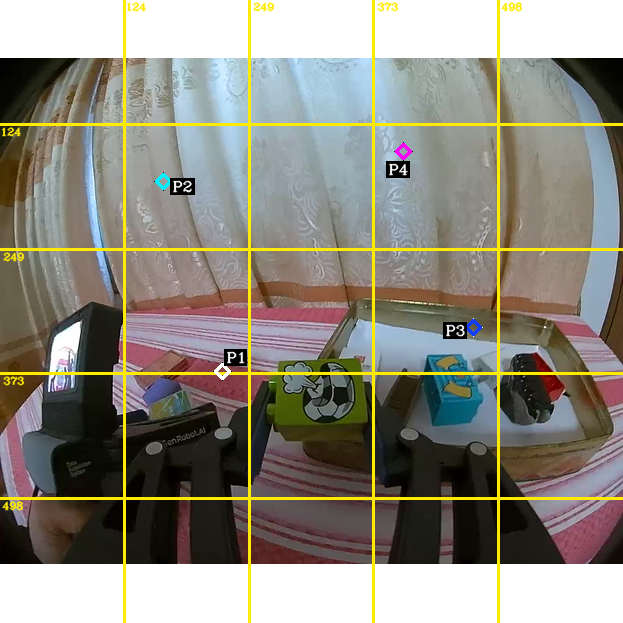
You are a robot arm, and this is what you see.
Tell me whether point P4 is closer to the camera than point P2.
yes

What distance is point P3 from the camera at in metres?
0.261

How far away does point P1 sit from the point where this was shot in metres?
0.283

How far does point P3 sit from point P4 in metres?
0.252

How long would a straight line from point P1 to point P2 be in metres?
0.363

